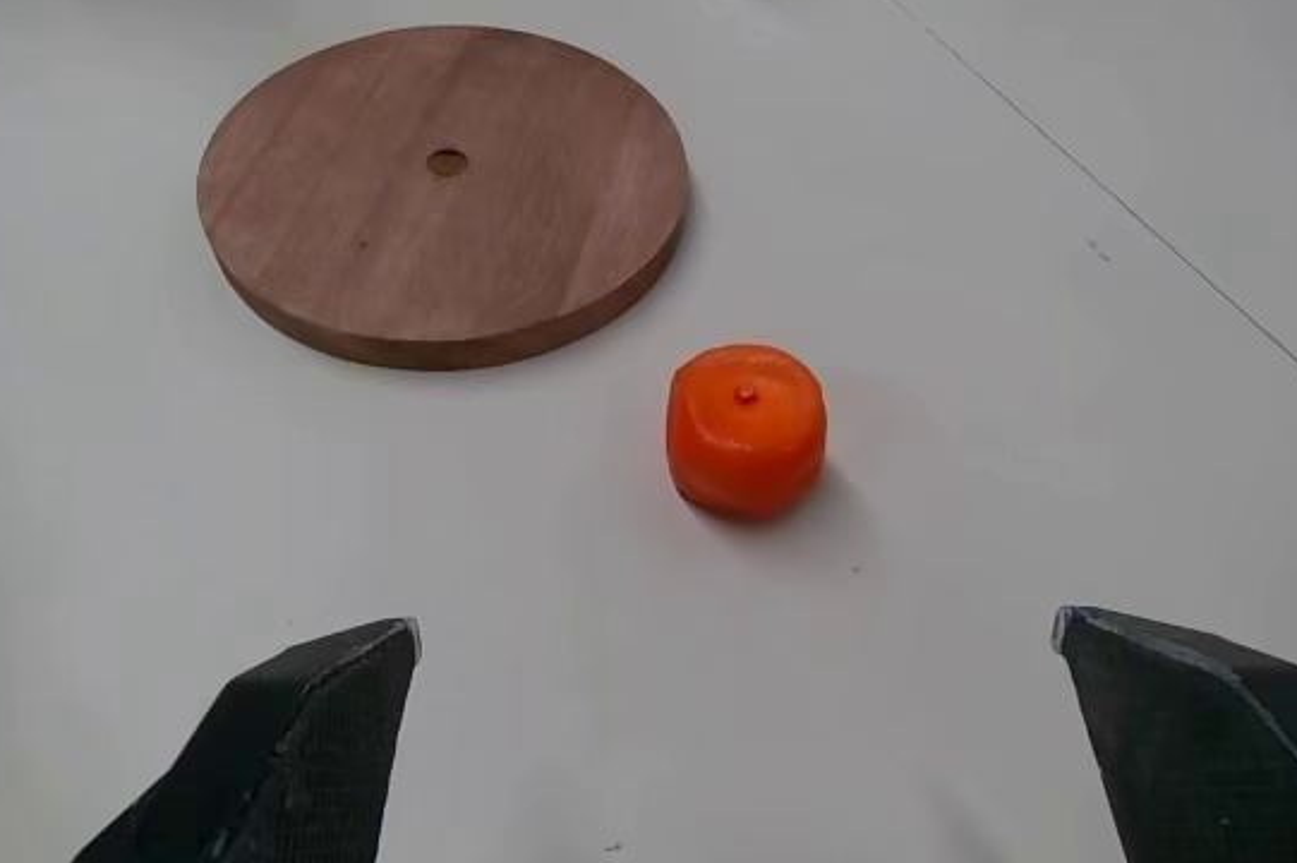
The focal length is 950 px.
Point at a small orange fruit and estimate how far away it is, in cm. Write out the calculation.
Pixel: (744, 403)
Edges: (746, 346), (746, 518)
Span in pixels = 518 - 346 = 172 px
Physical span ~ 4.0 cm
Depth = focal length * physical span / span in pixels = 950 * 4.0 / 172 = 22.1 cm
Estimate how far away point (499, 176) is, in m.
0.273
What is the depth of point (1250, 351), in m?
0.277
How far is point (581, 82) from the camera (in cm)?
29.6
